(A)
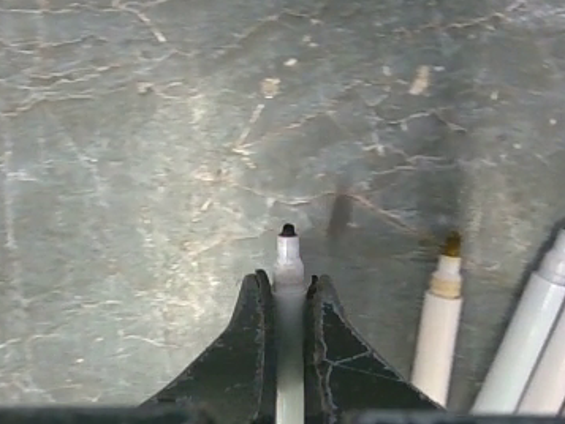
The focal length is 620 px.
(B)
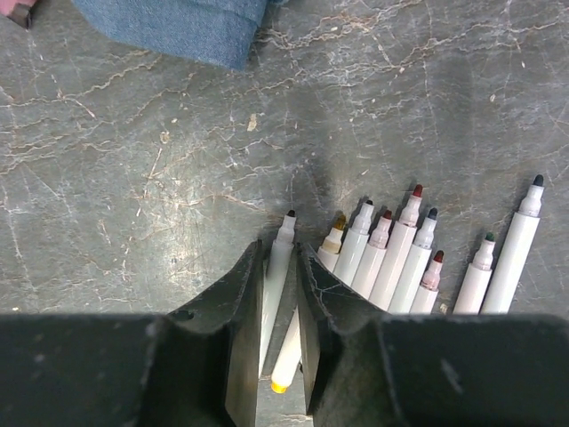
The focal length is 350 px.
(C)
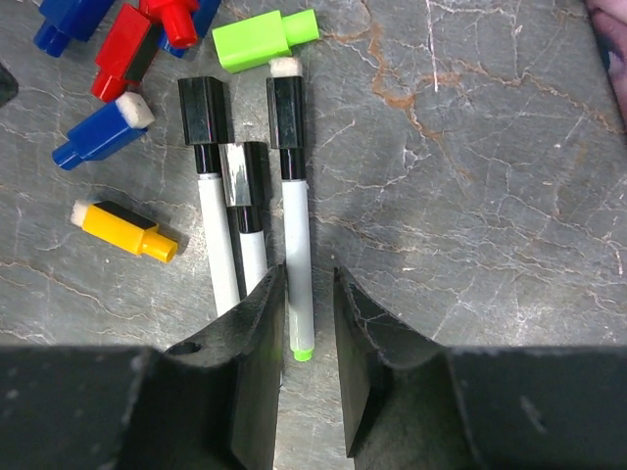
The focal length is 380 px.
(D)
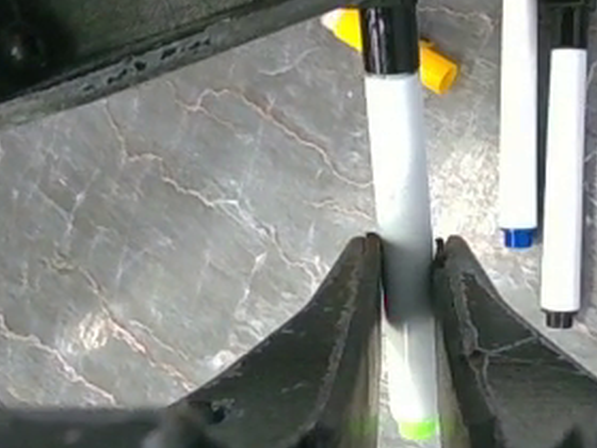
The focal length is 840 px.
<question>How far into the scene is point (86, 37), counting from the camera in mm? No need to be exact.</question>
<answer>116 mm</answer>
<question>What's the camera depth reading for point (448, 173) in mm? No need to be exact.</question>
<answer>227 mm</answer>
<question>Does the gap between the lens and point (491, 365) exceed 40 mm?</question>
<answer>yes</answer>
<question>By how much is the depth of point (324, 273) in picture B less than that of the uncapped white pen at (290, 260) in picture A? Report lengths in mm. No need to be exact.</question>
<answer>37 mm</answer>
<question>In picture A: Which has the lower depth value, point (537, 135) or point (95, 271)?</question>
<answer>point (537, 135)</answer>
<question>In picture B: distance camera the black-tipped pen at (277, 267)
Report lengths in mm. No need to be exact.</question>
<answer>150 mm</answer>
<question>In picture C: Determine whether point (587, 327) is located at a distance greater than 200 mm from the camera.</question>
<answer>no</answer>
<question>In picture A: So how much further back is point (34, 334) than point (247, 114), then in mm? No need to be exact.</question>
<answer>25 mm</answer>
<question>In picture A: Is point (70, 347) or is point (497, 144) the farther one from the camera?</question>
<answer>point (70, 347)</answer>
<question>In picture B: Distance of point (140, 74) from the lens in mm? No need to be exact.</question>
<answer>136 mm</answer>
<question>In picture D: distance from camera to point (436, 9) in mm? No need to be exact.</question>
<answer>225 mm</answer>
